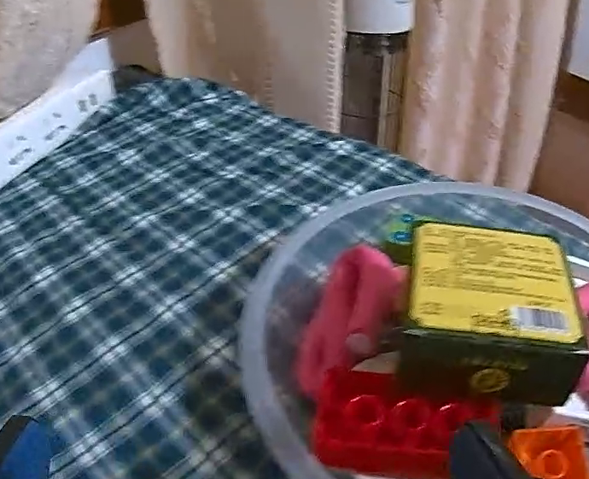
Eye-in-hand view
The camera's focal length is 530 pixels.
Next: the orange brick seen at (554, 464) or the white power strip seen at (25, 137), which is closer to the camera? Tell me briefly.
The orange brick is in front.
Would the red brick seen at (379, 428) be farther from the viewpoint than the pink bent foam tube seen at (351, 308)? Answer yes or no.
no
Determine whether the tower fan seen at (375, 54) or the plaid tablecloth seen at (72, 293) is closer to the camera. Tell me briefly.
It's the plaid tablecloth.
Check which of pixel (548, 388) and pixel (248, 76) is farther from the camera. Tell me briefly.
pixel (248, 76)
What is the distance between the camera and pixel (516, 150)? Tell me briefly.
It's 137.6 centimetres away.
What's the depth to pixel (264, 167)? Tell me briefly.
Close to 37.4 centimetres.
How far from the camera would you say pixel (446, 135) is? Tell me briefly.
115.9 centimetres, roughly.
